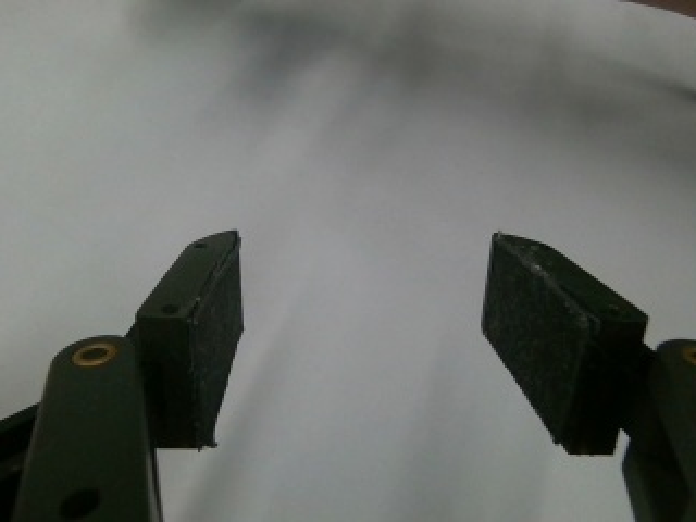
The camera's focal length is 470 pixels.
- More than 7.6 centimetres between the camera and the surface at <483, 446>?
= yes
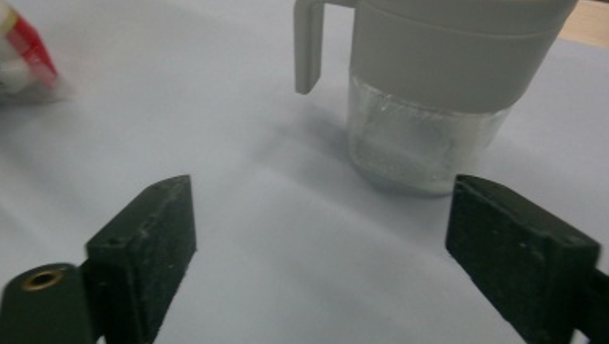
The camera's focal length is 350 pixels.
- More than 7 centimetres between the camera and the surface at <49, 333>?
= no
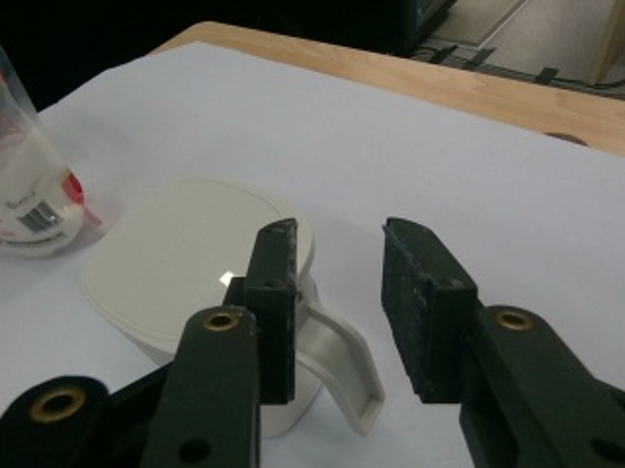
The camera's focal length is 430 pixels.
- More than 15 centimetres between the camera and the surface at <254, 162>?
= yes
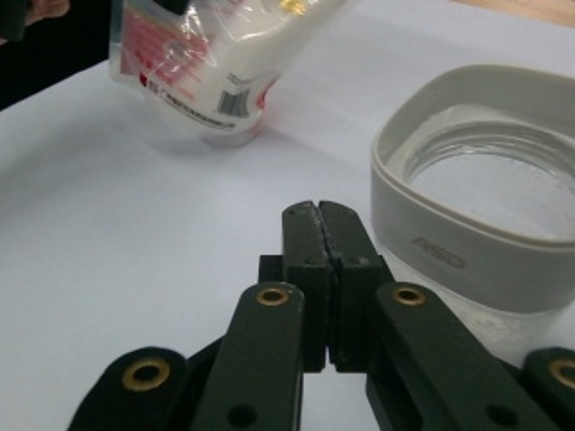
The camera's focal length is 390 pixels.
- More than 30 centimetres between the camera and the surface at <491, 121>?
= no
